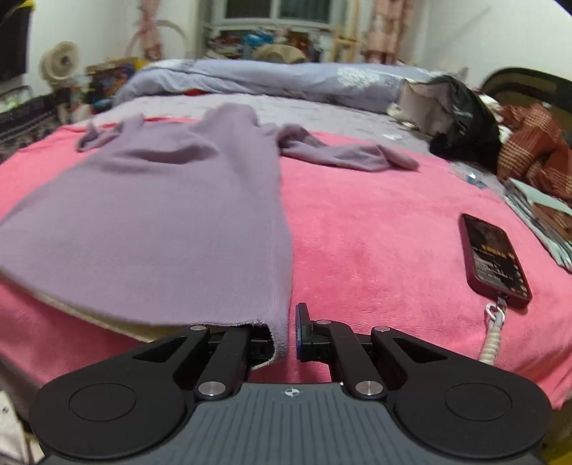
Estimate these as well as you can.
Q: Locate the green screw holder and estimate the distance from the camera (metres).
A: No green screw holder in view, so I can't say.
Q: camera to the phone distance pls
A: I'd say 0.233 m.
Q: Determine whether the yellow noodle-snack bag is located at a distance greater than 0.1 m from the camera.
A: The camera can't see the yellow noodle-snack bag from here.
Q: Is the camera more than 0.1 m away from the can?
A: This image doesn't seem to have a can in it.
